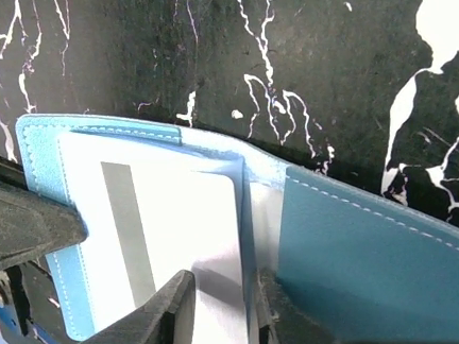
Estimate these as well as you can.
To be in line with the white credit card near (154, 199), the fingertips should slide 0.8 inches to the left.
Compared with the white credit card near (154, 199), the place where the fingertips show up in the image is lower.
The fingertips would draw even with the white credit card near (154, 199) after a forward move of 0.8 inches.
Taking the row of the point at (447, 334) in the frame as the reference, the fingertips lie above it.
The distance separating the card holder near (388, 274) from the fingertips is 2.2 inches.
